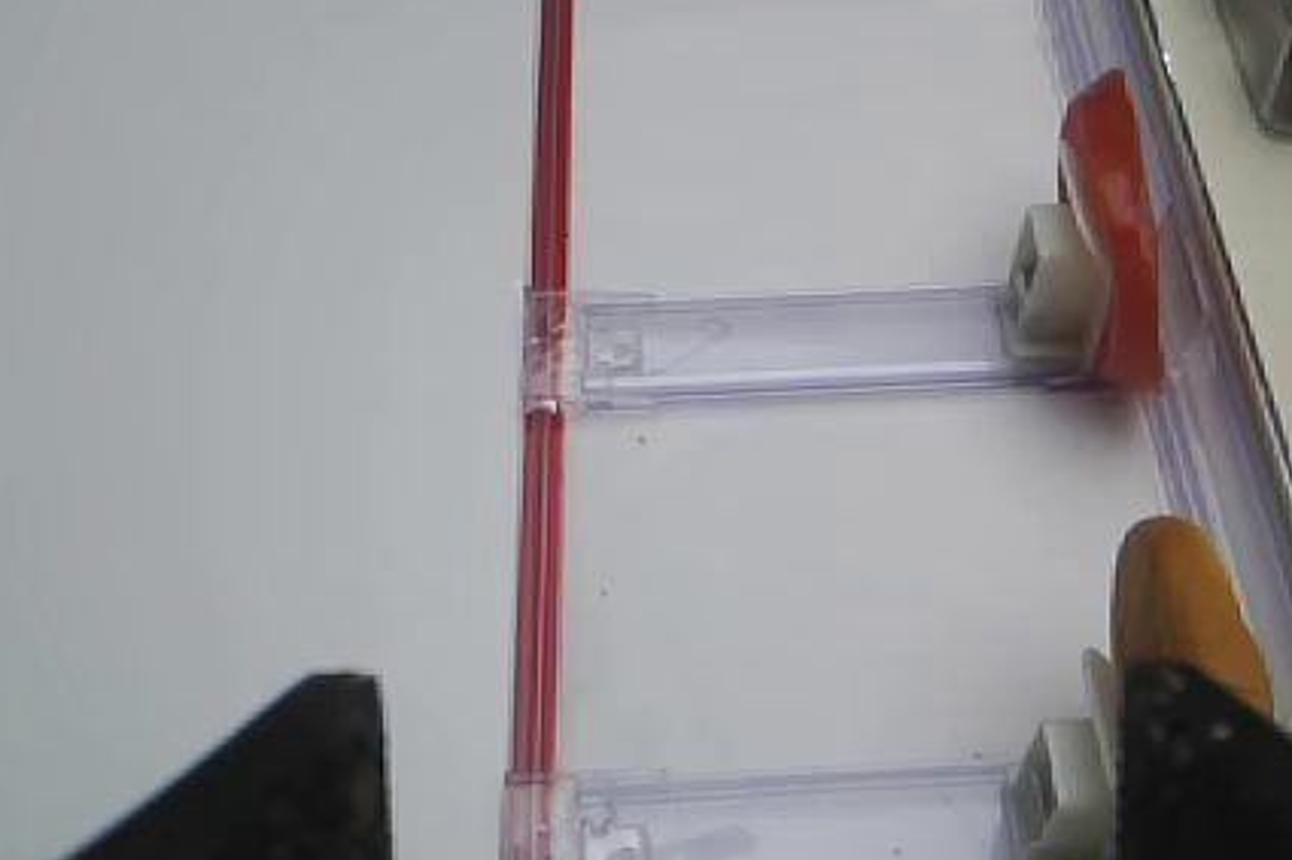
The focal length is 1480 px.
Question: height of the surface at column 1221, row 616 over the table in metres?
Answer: about 0.090 meters

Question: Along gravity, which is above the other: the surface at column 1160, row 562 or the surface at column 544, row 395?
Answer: the surface at column 1160, row 562

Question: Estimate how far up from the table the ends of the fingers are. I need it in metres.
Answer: about 0.214 meters

